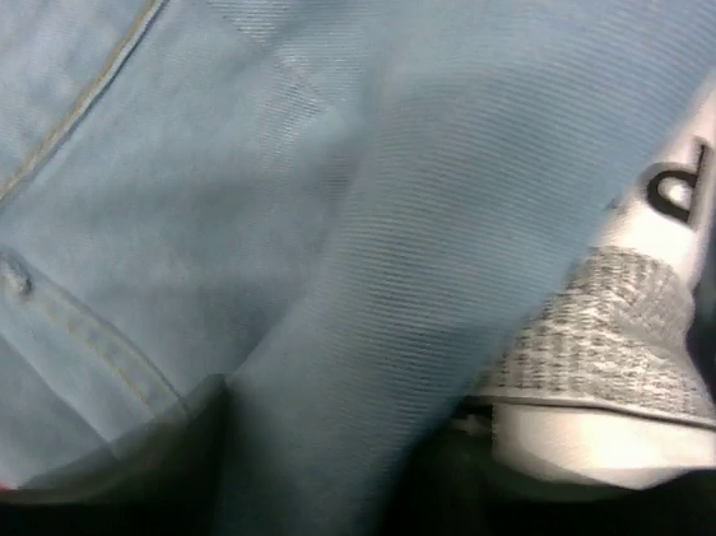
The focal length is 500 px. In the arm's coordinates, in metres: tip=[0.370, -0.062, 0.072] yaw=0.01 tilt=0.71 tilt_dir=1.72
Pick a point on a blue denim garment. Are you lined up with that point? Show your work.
Blue denim garment: pixel (317, 200)
Where the gripper would land, going straight down: (308, 384)
Gap right in the picture ~ 0.002 m
Gap up in the picture ~ 0.054 m
Picture right, in the arm's axes = (cos(yaw), sin(yaw)) = (cos(0.01), sin(0.01)) = (1.000, 0.010)
Picture up, in the arm's axes = (-sin(yaw), cos(yaw)) = (-0.010, 1.000)
Move = gap right * picture right + gap up * picture up = 0.002 * (1.000, 0.010) + 0.054 * (-0.010, 1.000) = (0.001, 0.054) m
Target = tip + move = (0.370, -0.062) + (0.001, 0.054) = (0.371, -0.008) m
Distance to move = sqrt(0.001**2 + 0.054**2) = 0.054 m
Lined up (within 0.02 m)? 0.054 >= 0.02, so no
